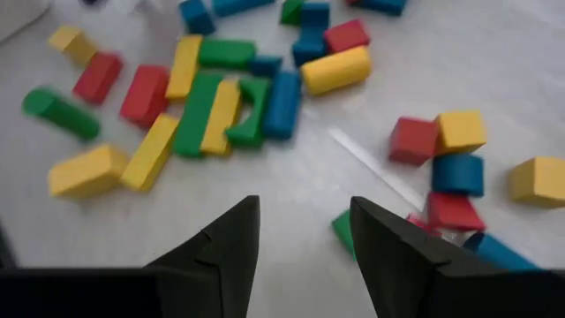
Q: If this photo were flipped left-to-right, on which side would the yellow cube at 536,177 appear, left or right?
1. right 2. left
A: 2
Q: Starting your eye at the green block at 46,105 in the image and moving it to the yellow cube at 536,177, does your gaze move right or left?
1. left 2. right
A: 2
Q: To guard the red bar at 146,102 against a sideways collision with the green block at 46,105, on which side of the red bar should a bumper go, left or right?
1. right 2. left
A: 2
Q: Which side should I shove the red bar from, left or right, so it slides out of the frame across the more distant side edge?
1. right 2. left
A: 2
